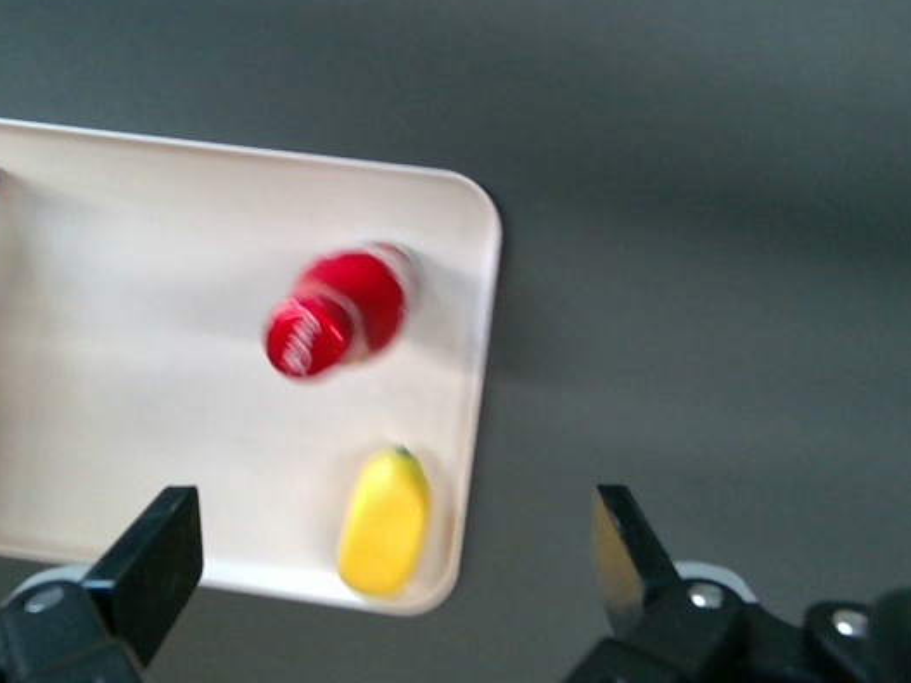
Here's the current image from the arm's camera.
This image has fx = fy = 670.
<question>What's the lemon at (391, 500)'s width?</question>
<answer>4.6 centimeters</answer>
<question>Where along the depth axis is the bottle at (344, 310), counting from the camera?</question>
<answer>24.1 centimeters</answer>
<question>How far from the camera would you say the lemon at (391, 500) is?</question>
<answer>37.5 centimeters</answer>
